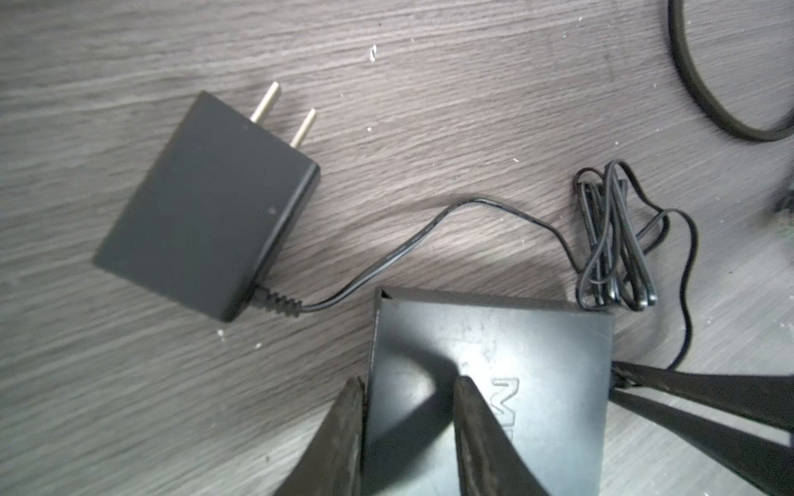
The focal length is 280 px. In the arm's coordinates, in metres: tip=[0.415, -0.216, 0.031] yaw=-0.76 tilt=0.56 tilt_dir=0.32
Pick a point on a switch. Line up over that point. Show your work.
Switch: at (536, 343)
Where the gripper would land: (404, 397)
Gap right in the image ≈ 0.046 m
Gap up in the image ≈ 0.016 m
Image right, in the arm's axes = (cos(yaw), sin(yaw)) = (cos(-0.76), sin(-0.76)) = (0.725, -0.689)
Image up, in the arm's axes = (-sin(yaw), cos(yaw)) = (0.689, 0.725)
Move = gap right × image right + gap up × image up = 0.046 × (0.725, -0.689) + 0.016 × (0.689, 0.725) = (0.044, -0.020) m
Goal = tip + move = (0.415, -0.216) + (0.044, -0.020) = (0.459, -0.236) m
Distance to move = √(0.044² + (-0.020)²) = 0.048 m
Lined up before moving (within 0.02 m)? 0.048 ≥ 0.02, so no
